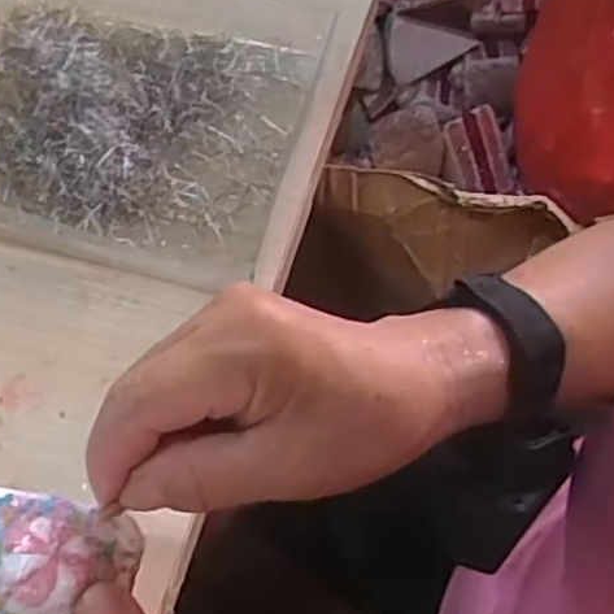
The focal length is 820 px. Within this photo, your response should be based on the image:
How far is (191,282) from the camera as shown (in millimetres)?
426

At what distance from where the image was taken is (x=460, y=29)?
878mm

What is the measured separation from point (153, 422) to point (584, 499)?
190mm

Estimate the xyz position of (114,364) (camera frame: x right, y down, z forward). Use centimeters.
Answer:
(-9.6, 2.8, 40.8)

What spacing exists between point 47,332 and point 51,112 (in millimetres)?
124

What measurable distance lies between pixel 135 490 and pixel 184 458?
0.060 feet

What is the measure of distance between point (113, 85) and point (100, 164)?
57 mm

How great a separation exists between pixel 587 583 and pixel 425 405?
0.109 meters

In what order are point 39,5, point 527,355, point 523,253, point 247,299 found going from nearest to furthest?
point 247,299, point 527,355, point 39,5, point 523,253

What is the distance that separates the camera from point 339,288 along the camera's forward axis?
0.594 metres

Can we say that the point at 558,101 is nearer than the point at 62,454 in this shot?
No

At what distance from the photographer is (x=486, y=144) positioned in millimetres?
831

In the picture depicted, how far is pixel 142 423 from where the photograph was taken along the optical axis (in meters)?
0.226

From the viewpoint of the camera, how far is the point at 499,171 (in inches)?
33.25

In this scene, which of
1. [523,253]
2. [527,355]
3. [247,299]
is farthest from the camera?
[523,253]

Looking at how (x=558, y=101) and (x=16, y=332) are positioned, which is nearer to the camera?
(x=16, y=332)

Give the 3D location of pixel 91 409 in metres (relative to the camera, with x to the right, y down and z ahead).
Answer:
(-0.105, 0.050, 0.398)

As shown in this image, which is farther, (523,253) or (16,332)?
(523,253)

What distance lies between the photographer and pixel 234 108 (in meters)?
0.466

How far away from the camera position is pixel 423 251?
0.580 m

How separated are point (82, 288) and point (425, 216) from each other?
0.824 feet

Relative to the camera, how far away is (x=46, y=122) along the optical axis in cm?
44.3

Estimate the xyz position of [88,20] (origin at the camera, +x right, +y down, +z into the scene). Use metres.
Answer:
(-0.135, -0.177, 0.498)
